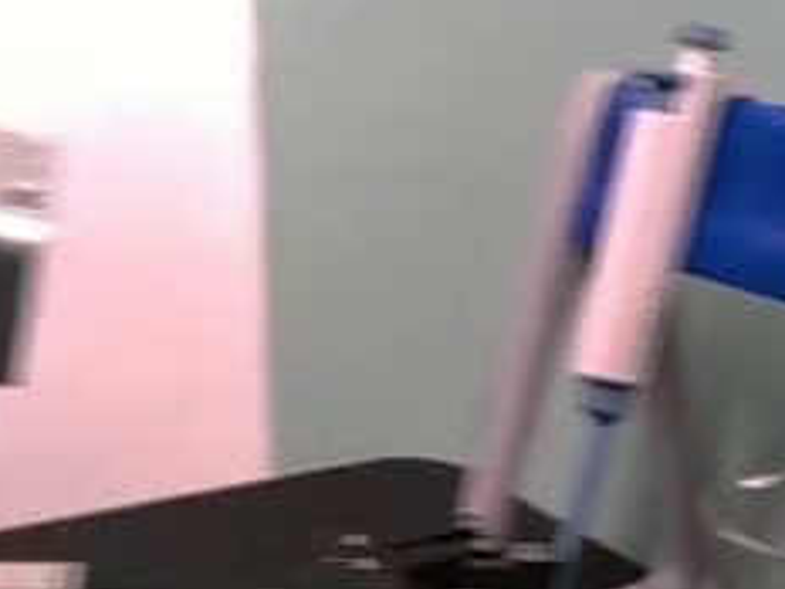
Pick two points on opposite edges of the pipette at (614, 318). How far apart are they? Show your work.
True size ≈ 3.3 cm
Endpoints: (580, 310), (662, 331)
Size in pixels = sqrt((662 - 580)^2 + (331 - 310)^2) = 85 px
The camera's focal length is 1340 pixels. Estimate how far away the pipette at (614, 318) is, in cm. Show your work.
Depth = focal length * true size / size in pixels = 1340 * 3.3 / 85 = 52.0 cm
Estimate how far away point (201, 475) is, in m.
1.14
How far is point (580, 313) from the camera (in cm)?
55.0
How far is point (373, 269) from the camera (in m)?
0.95
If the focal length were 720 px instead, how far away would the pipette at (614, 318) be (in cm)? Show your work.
Depth = focal length * true size / size in pixels = 720 * 3.3 / 85 = 28.0 cm
